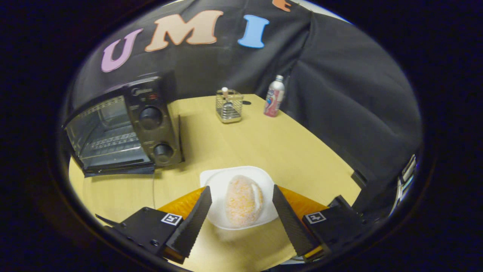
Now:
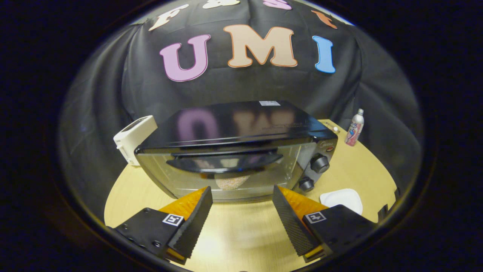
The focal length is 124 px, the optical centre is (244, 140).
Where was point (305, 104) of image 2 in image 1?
[224, 79]
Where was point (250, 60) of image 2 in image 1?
[166, 43]
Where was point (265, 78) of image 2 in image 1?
[180, 57]
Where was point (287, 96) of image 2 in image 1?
[202, 72]
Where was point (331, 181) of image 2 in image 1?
[226, 156]
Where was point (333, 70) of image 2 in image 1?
[261, 45]
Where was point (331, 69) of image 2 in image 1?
[257, 44]
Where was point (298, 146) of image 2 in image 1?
[116, 101]
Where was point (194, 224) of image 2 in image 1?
on the gripper
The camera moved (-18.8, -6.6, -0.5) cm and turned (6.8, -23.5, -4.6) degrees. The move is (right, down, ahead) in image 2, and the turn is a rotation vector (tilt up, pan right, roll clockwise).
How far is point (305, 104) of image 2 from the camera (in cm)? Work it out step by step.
Match in image 1: (224, 79)
Lens distortion: too large to triangulate
Depth by eye ≈ 62.1 cm
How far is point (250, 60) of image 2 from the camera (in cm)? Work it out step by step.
Match in image 1: (166, 43)
Lens distortion: too large to triangulate
Depth by eye ≈ 47.0 cm
